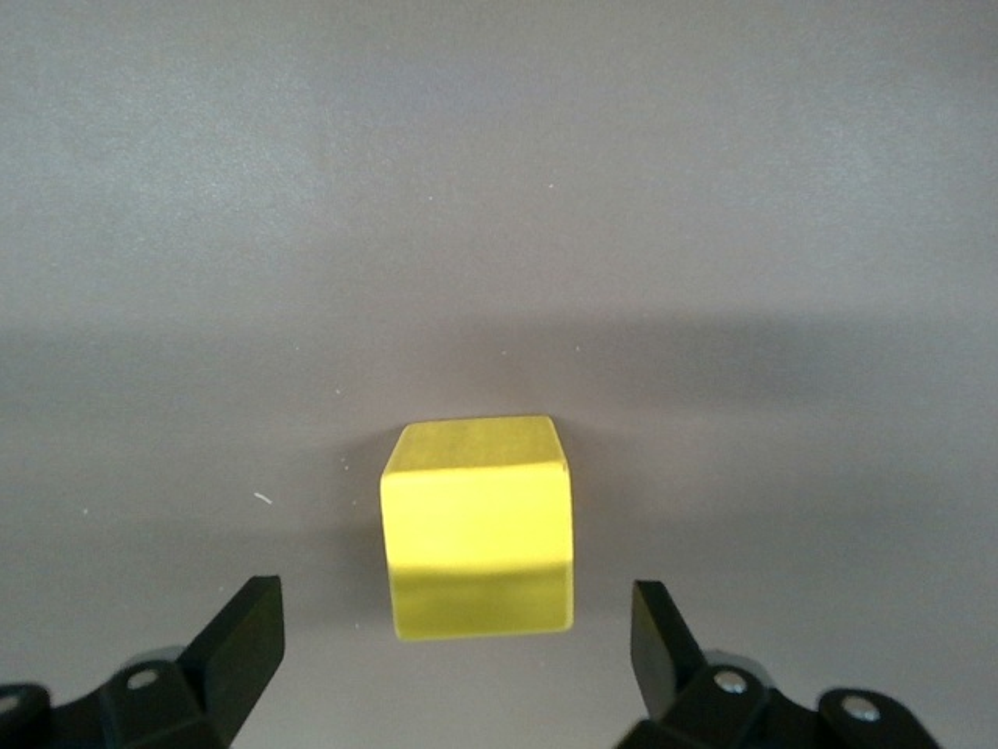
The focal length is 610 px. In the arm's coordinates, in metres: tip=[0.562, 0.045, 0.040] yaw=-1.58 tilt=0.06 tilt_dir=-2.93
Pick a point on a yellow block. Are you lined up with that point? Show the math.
Yellow block: pixel (476, 490)
Spot straight below the gripper: (463, 596)
Error right in the picture ≈ 0.005 m
Error up in the picture ≈ 0.030 m
Picture right, in the arm's axes = (cos(yaw), sin(yaw)) = (cos(-1.58), sin(-1.58)) = (-0.009, -1.000)
Picture up, in the arm's axes = (-sin(yaw), cos(yaw)) = (1.000, -0.009)
Move = error right × picture right + error up × picture up = 0.005 × (-0.009, -1.000) + 0.030 × (1.000, -0.009) = (0.030, -0.005) m
Target = tip + move = (0.562, 0.045) + (0.030, -0.005) = (0.592, 0.040) m
Length of the move = √(0.030² + (-0.005)²) = 0.030 m
Lined up (within 0.02 m)? 0.030 ≥ 0.02, so no
